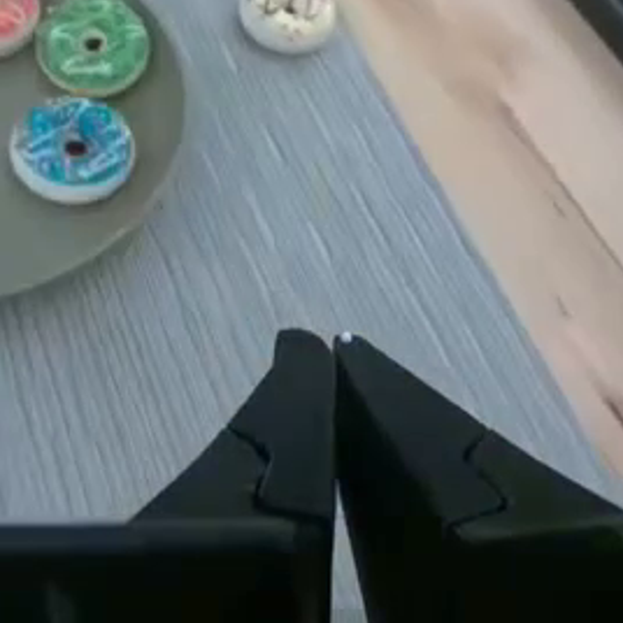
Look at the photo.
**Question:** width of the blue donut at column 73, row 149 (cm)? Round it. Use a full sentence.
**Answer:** The blue donut at column 73, row 149 is roughly 5 centimetres across.

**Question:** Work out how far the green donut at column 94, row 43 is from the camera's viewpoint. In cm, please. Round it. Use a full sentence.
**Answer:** The estimated depth of the green donut at column 94, row 43 from the camera is 33 centimetres.

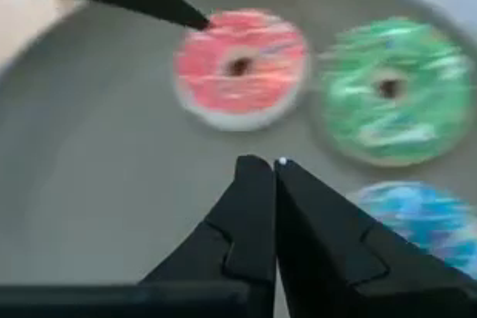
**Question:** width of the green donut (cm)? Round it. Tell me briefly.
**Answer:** The green donut is roughly 5 centimetres across.

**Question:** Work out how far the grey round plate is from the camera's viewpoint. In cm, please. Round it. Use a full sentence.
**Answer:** The estimated depth of the grey round plate from the camera is 18 centimetres.

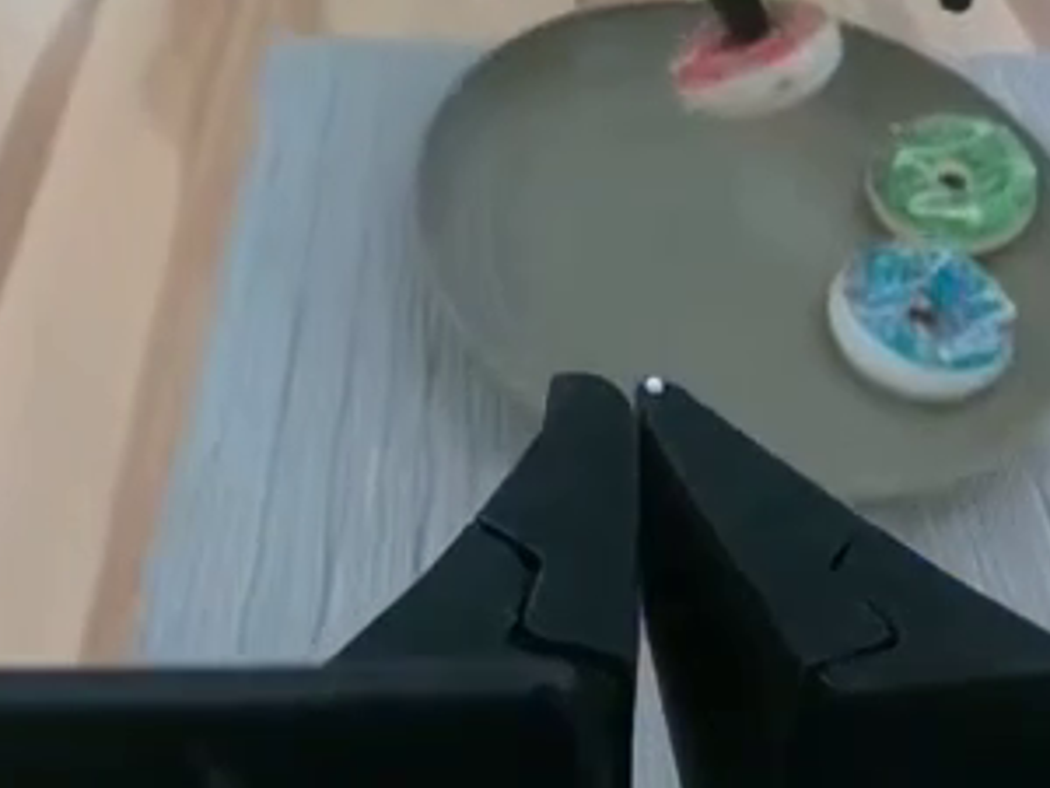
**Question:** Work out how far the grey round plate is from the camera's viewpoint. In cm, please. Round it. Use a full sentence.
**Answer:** The estimated depth of the grey round plate from the camera is 34 centimetres.

